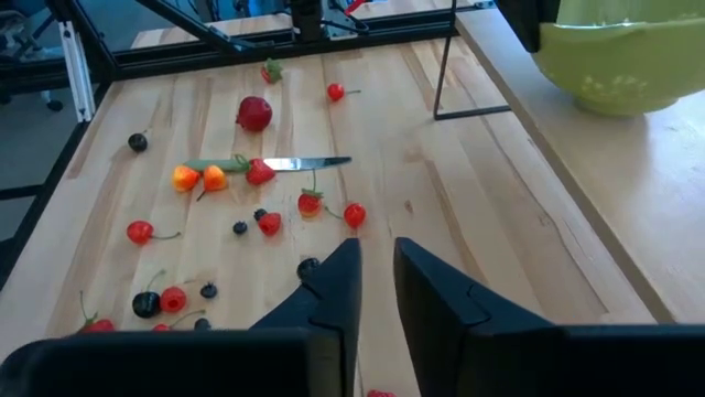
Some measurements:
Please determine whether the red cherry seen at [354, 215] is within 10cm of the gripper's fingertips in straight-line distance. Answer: no
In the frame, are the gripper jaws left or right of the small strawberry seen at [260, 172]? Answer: right
